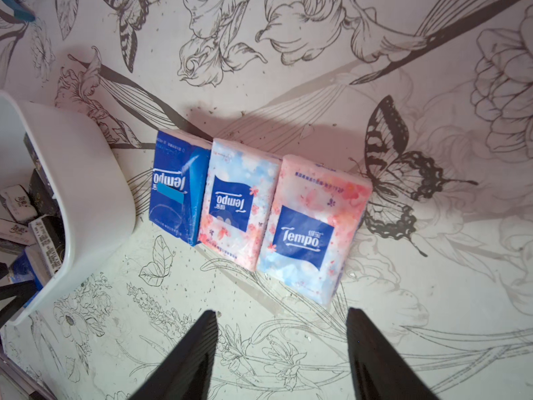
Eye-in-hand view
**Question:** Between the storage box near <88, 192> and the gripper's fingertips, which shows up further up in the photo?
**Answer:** the storage box near <88, 192>

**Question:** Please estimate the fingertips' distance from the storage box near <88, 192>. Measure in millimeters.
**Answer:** 201 mm

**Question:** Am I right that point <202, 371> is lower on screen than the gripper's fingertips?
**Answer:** yes

